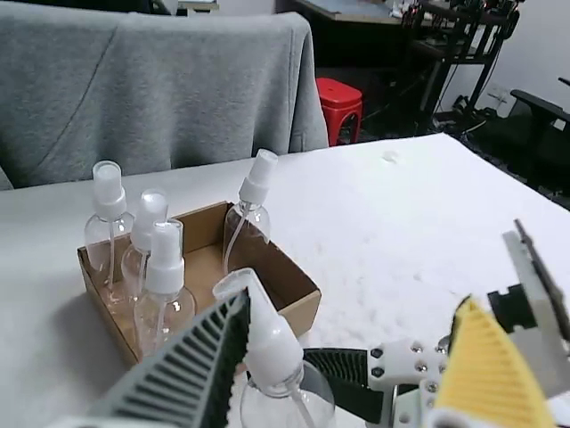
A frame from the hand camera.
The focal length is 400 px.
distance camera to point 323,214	19.4 inches
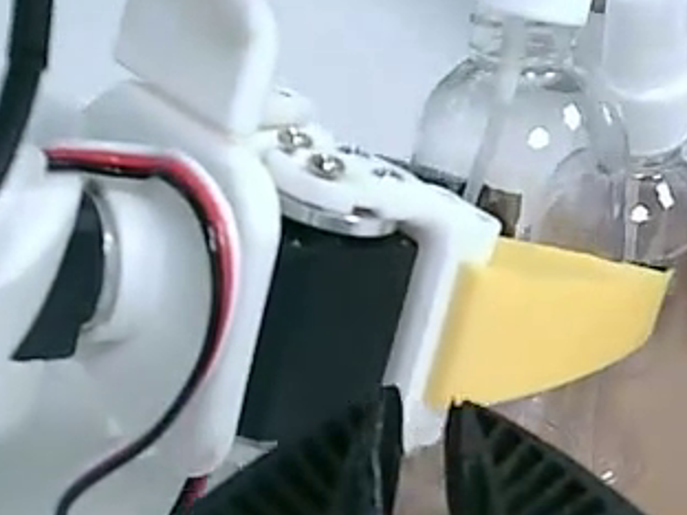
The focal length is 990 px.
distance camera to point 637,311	7.0 inches
